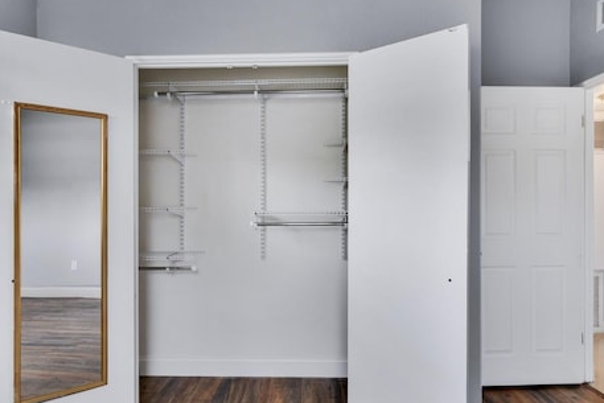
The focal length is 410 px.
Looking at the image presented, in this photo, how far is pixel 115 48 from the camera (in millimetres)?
2465

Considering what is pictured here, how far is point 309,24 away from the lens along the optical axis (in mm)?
2432

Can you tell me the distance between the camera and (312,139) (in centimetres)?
316

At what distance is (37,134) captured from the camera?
2.04 metres

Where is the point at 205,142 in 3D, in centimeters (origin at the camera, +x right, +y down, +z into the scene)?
(-76, -47, 318)

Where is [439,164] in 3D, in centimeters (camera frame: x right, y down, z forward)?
(67, -18, 201)

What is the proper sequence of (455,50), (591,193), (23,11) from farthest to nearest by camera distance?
(591,193) > (23,11) > (455,50)

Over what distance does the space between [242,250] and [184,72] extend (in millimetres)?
1483

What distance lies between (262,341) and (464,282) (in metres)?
1.75

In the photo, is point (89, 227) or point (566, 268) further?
point (566, 268)

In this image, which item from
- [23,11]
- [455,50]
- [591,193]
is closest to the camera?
[455,50]

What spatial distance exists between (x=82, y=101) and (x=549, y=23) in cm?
337

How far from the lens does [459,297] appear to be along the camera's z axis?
1.97 m

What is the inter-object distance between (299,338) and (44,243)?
74.1 inches

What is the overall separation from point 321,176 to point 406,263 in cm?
123

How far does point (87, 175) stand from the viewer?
2199 mm

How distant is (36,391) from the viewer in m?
2.05

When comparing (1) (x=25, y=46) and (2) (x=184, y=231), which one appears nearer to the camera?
(1) (x=25, y=46)

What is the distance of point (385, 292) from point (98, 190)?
167 centimetres

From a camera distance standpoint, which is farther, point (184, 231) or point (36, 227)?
point (184, 231)

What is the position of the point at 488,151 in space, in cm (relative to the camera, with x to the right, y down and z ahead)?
(135, -37, 299)

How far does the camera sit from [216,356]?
123 inches

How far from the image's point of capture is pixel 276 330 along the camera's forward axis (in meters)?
3.14
